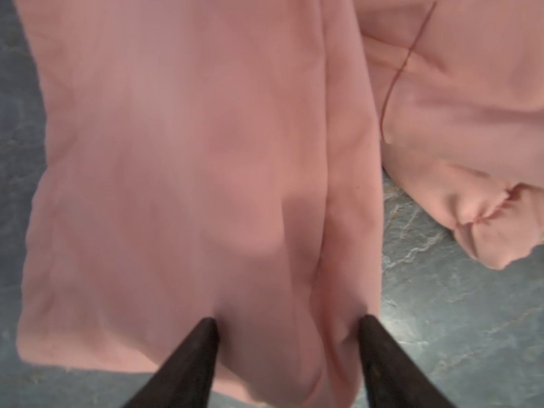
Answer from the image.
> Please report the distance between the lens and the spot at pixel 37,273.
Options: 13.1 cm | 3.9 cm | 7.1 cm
13.1 cm
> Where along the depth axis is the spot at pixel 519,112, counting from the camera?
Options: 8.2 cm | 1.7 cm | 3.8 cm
8.2 cm
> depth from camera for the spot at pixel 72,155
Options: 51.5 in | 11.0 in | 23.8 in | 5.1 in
5.1 in
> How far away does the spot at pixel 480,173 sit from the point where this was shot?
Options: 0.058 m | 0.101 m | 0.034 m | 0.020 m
0.101 m
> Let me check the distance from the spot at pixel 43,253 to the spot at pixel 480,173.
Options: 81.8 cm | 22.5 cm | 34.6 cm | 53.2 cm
22.5 cm
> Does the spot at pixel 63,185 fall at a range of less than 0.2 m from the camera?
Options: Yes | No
Yes
